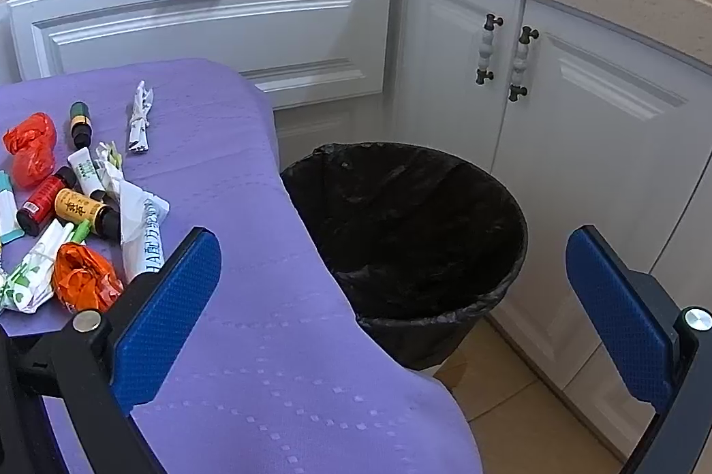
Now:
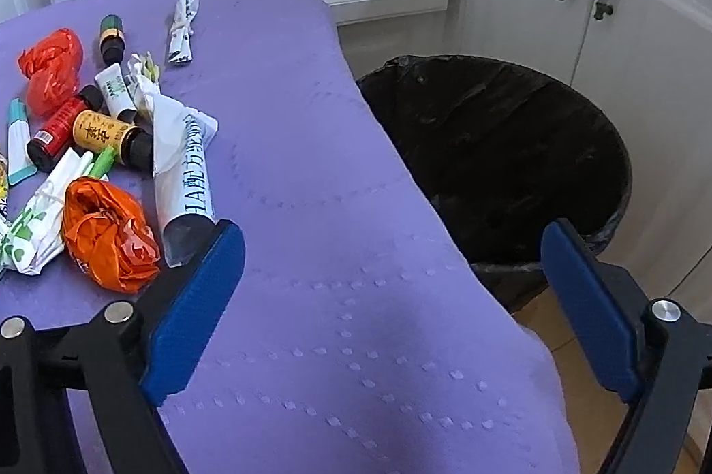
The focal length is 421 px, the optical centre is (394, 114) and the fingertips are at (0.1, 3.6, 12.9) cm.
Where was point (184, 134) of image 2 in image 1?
[144, 214]
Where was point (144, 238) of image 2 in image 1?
[116, 288]
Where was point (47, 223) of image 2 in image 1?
[41, 274]
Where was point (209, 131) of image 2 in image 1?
[163, 212]
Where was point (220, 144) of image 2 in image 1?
[172, 221]
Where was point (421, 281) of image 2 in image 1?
[316, 324]
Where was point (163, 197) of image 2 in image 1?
[129, 259]
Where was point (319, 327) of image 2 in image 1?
[243, 354]
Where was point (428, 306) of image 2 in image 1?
[321, 341]
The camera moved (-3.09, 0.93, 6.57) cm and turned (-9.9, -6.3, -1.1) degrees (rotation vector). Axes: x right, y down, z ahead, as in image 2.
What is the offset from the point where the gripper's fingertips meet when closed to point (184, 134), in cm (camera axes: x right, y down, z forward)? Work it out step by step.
Match in image 1: (144, 214)
Lens distortion: too large to triangulate
Estimated depth ~ 18.7 cm
Right of the camera ~ -10.2 cm
Down from the camera ~ 1.0 cm
From the fingertips = (right, down, depth) - fingertips = (-10.2, 1.0, 18.7) - (0.1, 3.6, 12.9) = (-10.3, -2.6, 5.8) cm
Between the fingers? no
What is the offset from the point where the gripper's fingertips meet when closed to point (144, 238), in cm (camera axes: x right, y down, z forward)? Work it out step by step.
Match in image 1: (116, 288)
Lens distortion: too large to triangulate
Estimated depth ~ 14.0 cm
Right of the camera ~ -9.9 cm
Down from the camera ~ 4.9 cm
From the fingertips = (right, down, depth) - fingertips = (-9.9, 4.9, 14.0) - (0.1, 3.6, 12.9) = (-10.0, 1.3, 1.1) cm
Between the fingers? no
